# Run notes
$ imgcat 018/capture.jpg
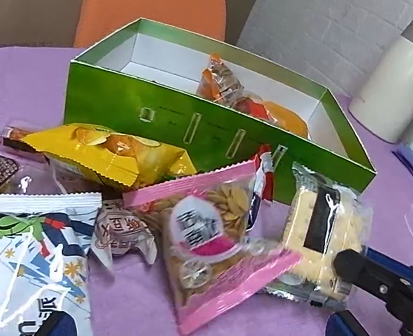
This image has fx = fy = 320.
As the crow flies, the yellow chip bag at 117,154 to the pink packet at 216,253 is 0.079 meters.
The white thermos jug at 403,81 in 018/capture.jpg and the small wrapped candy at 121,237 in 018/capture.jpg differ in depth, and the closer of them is the small wrapped candy.
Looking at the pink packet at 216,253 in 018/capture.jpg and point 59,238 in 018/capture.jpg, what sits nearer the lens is point 59,238 in 018/capture.jpg.
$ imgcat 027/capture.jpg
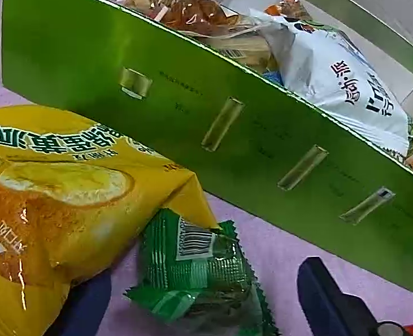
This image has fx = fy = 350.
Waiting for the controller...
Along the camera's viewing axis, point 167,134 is 0.145 meters out.
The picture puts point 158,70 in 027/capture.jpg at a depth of 0.123 meters.
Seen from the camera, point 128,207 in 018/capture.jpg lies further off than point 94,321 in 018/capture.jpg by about 0.035 meters.
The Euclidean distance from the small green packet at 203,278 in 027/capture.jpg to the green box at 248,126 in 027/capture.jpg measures 0.059 meters.
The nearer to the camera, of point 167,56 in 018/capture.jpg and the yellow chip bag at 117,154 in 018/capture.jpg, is the yellow chip bag at 117,154 in 018/capture.jpg.
